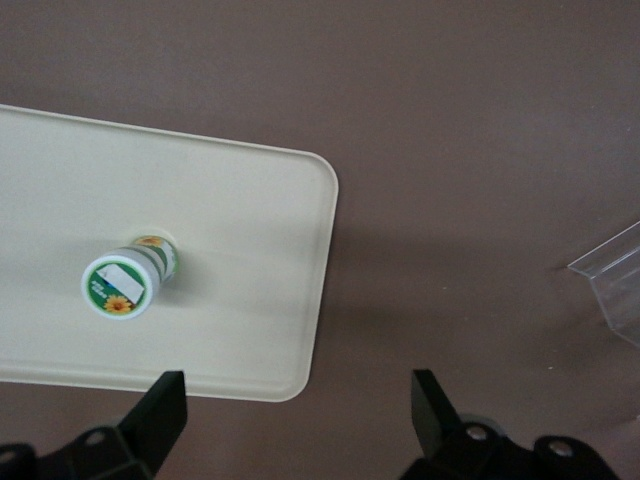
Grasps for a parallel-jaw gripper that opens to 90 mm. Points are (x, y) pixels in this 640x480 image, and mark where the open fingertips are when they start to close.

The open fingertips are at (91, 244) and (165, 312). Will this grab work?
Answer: Yes

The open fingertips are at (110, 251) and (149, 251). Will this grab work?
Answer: No

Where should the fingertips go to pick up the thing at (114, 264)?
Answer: [[100, 242], [162, 309]]

